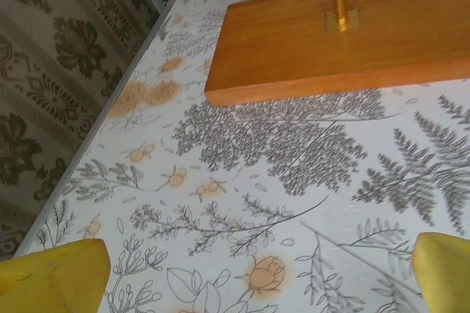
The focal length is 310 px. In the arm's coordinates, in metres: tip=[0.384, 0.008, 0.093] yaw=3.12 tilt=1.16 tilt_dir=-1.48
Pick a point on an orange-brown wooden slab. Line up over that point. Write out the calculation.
Orange-brown wooden slab: at (430, 15)
Where the gripper would land: (300, 302)
Offset right in the image ≈ 0.113 m
Offset up in the image ≈ 0.169 m
Image right, in the arm's axes = (cos(yaw), sin(yaw)) = (cos(3.12), sin(3.12)) = (-1.000, 0.022)
Image up, in the arm's axes = (-sin(yaw), cos(yaw)) = (-0.022, -1.000)
Move = offset right * image right + offset up * image up = 0.113 * (-1.000, 0.022) + 0.169 * (-0.022, -1.000) = (-0.117, -0.167) m
New position = tip + move = (0.384, 0.008) + (-0.117, -0.167) = (0.267, -0.159) m
Distance to move = sqrt((-0.117)^2 + (-0.167)^2) = 0.204 m
Lined up before moving (within 0.02 m)? 0.204 >= 0.02, so no
